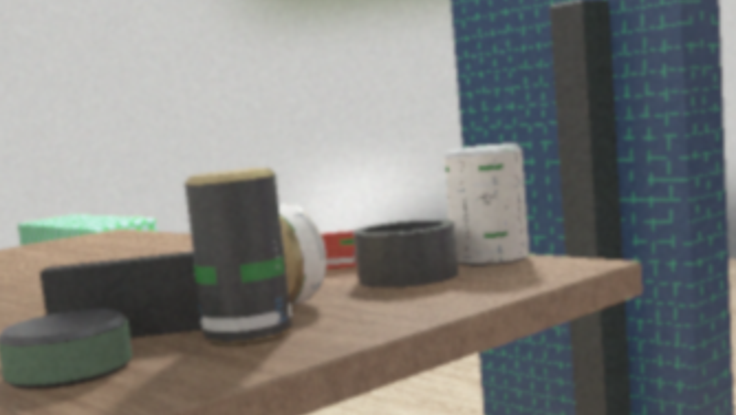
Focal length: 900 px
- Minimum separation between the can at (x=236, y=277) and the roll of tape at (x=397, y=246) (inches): 5 inches
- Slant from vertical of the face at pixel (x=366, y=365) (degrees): 1°
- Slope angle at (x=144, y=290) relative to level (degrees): 90°
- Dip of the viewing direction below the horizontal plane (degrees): 6°
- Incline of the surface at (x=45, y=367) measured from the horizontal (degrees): 90°
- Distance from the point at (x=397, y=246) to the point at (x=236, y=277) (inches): 8 inches
